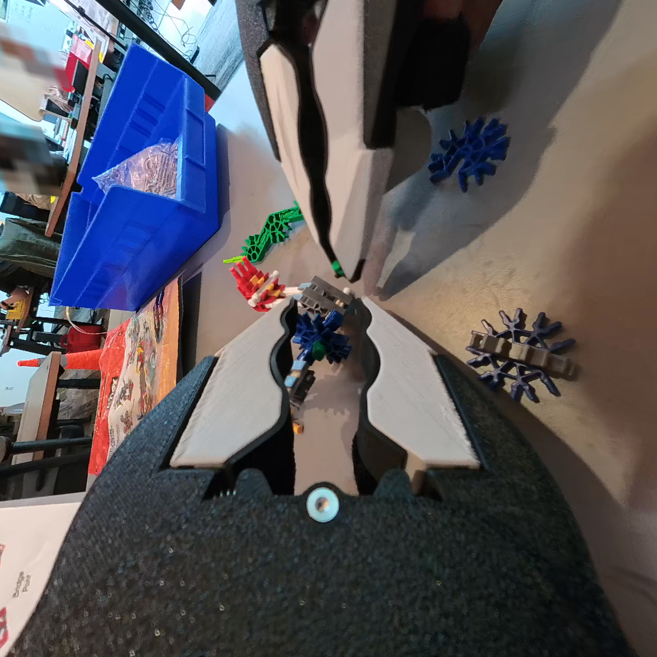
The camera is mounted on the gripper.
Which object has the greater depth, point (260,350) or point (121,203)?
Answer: Point (121,203).
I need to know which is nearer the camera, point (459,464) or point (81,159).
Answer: Point (459,464).
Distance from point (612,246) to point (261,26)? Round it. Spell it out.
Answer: Seventeen centimetres.
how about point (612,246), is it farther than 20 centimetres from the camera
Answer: No.
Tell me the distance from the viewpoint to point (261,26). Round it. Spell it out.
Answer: Eleven centimetres.
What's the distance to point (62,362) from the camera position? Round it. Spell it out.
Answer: Two hundred forty-seven centimetres.
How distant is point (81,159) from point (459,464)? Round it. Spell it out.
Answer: Two hundred forty-two centimetres.
